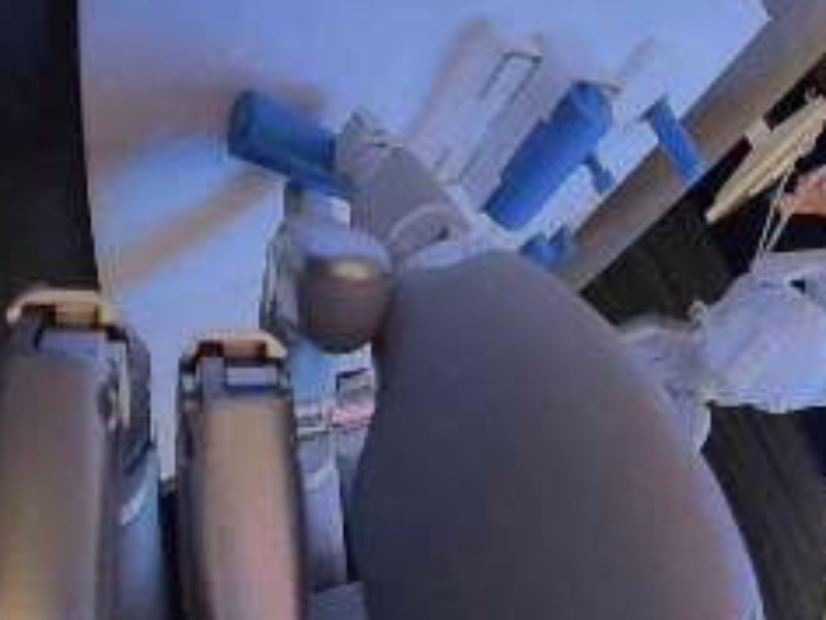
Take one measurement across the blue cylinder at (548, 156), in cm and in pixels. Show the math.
Real span ≈ 6.1 cm
Edge pixels: (494, 216), (603, 97)
Span in pixels = √((603 - 494)² + (216 - 97)²) = 161 px
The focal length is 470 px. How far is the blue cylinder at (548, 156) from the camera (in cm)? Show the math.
Depth = focal length · real span / span in pixels = 470 · 6.1 / 161 = 17.8 cm
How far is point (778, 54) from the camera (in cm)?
36.3
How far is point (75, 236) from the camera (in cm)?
11.2
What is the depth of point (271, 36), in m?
0.10
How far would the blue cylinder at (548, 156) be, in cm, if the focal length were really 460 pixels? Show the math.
Depth = focal length · real span / span in pixels = 460 · 6.1 / 161 = 17.4 cm
